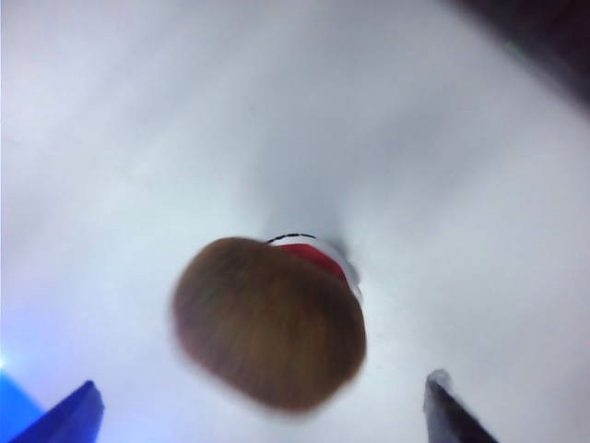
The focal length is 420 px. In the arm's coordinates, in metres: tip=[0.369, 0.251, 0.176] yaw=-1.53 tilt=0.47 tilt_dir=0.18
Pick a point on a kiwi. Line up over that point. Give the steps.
Kiwi: pixel (268, 323)
Spot straight below the gripper: (280, 330)
Offset right in the picture ≈ -0.004 m
Offset up in the picture ≈ 0.002 m
Picture right, in the arm's axes = (cos(yaw), sin(yaw)) = (cos(-1.53), sin(-1.53)) = (0.041, -0.999)
Picture up, in the arm's axes = (-sin(yaw), cos(yaw)) = (0.999, 0.041)
Move = offset right * picture right + offset up * picture up = -0.004 * (0.041, -0.999) + 0.002 * (0.999, 0.041) = (0.002, 0.004) m
New position = tip + move = (0.369, 0.251) + (0.002, 0.004) = (0.371, 0.255) m
Distance to move = sqrt(0.002^2 + 0.004^2) = 0.004 m
Lined up already (within 0.02 m)? 0.004 < 0.02, so yes
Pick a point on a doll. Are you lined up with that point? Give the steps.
Doll: pixel (318, 254)
Spot straight below the gripper: (280, 330)
Offset right in the picture ≈ 0.009 m
Offset up in the picture ≈ 0.014 m
Picture right, in the arm's axes = (cos(yaw), sin(yaw)) = (cos(-1.53), sin(-1.53)) = (0.041, -0.999)
Picture up, in the arm's axes = (-sin(yaw), cos(yaw)) = (0.999, 0.041)
Move = offset right * picture right + offset up * picture up = 0.009 * (0.041, -0.999) + 0.014 * (0.999, 0.041) = (0.014, -0.008) m
New position = tip + move = (0.369, 0.251) + (0.014, -0.008) = (0.383, 0.243) m
Distance to move = sqrt(0.014^2 + (-0.008)^2) = 0.016 m
Lined up (within 0.02 m)? 0.016 < 0.02, so yes
